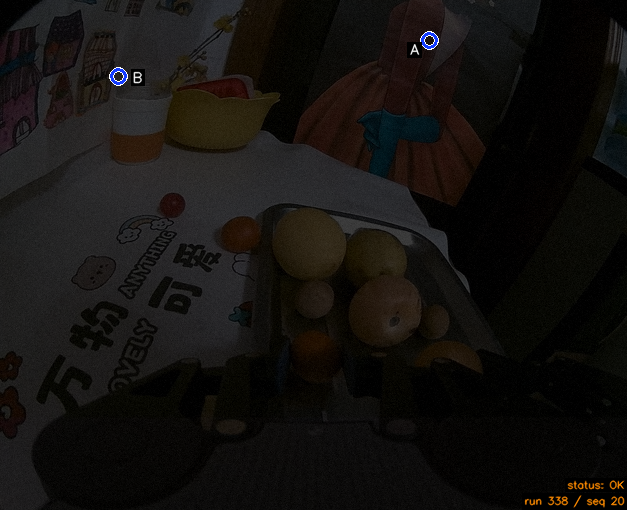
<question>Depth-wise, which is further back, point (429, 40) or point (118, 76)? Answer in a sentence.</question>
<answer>It's point (429, 40).</answer>
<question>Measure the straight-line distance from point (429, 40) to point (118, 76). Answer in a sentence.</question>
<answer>I get 76.2 centimeters.</answer>
